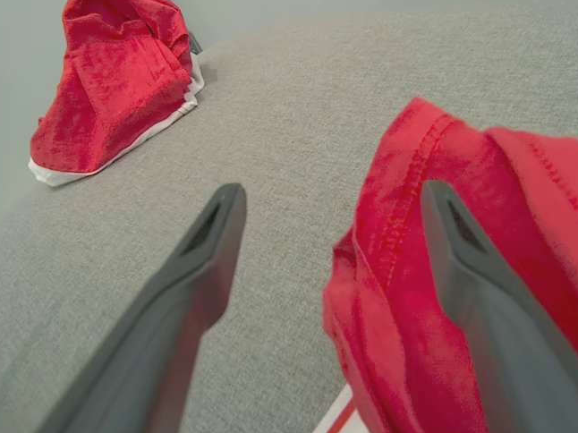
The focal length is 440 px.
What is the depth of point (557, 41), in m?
0.292
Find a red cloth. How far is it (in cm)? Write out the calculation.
Position in the image: (124, 82)
Endpoints: (64, 70), (184, 101)
Apparent size = √((184 − 64)² + (101 − 70)²) = 124 px
Real size ≈ 11.2 cm
Depth = focal length × real size ÷ apparent size = 440 × 11.2 ÷ 124 = 39.7 cm
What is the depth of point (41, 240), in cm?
36.5
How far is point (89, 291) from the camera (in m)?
0.289
